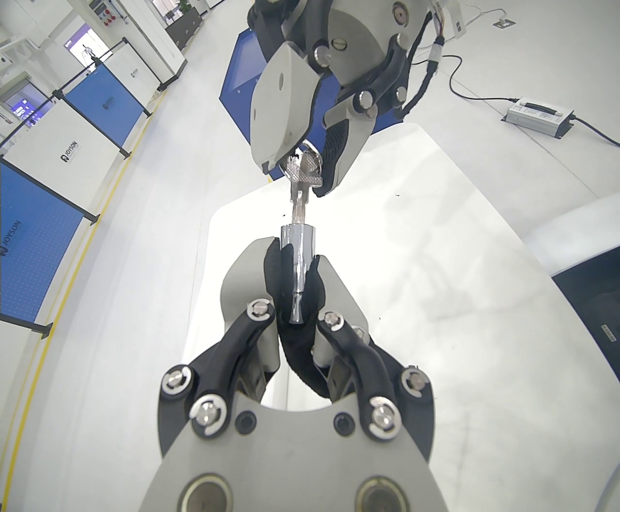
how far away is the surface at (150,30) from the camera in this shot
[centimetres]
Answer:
436.0cm
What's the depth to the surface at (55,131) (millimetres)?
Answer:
2607mm
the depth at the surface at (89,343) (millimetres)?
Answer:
1675mm
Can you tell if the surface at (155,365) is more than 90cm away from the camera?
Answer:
yes
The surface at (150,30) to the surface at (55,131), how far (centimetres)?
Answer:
360.3cm
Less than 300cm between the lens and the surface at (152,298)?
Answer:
yes
